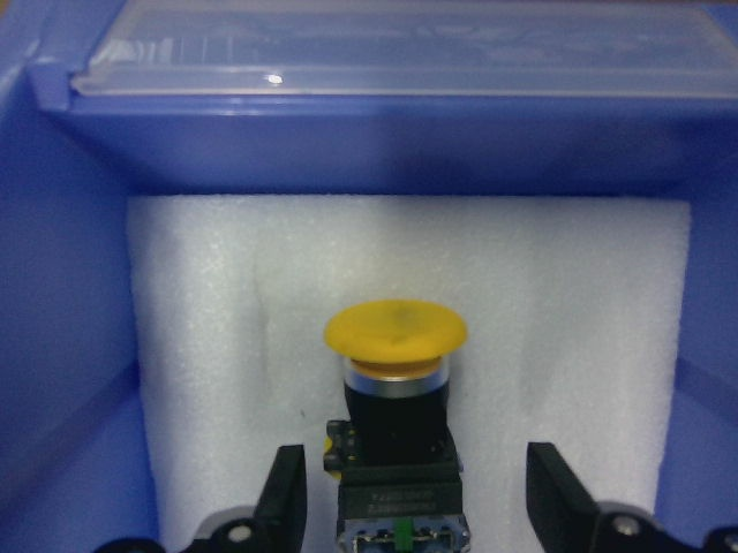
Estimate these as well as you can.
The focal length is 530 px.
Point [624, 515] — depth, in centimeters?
10.9 centimeters
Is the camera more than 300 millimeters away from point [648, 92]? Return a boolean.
false
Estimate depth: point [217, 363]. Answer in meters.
0.164 meters
